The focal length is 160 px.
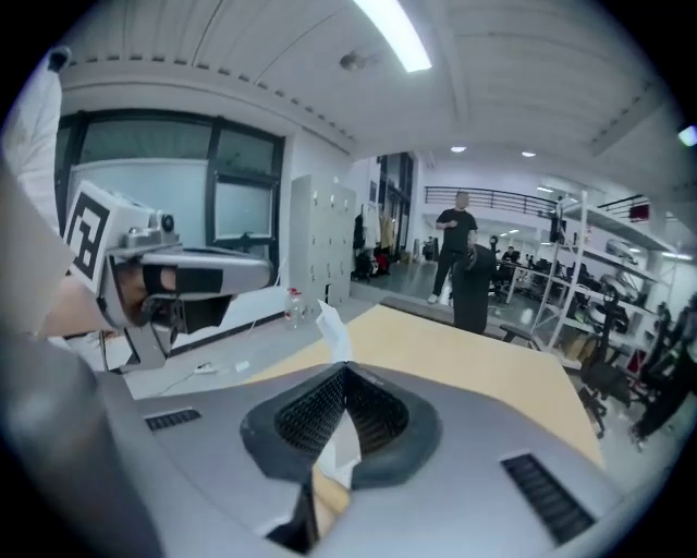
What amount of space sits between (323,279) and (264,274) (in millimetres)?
2010

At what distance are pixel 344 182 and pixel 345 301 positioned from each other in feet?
6.62

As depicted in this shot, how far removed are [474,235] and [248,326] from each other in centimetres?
313.4

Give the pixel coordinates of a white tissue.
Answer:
(330, 334)

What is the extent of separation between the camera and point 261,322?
196.1 cm

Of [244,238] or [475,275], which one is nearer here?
[475,275]

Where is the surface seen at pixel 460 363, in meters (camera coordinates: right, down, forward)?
(0.395, 0.288, 0.483)

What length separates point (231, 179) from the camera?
152.2 cm

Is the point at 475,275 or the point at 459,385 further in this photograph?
the point at 475,275

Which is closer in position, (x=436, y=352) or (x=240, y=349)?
(x=436, y=352)

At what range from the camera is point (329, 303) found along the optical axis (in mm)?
2319

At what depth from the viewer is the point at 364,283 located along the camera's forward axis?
3014mm

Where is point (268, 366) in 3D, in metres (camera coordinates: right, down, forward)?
(-0.746, 0.793, 1.357)

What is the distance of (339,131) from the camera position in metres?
2.05

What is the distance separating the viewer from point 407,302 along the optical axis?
2422mm

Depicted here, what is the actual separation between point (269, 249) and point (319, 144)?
5.586ft

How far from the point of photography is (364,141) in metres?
2.28

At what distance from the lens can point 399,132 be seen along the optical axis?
191.2cm
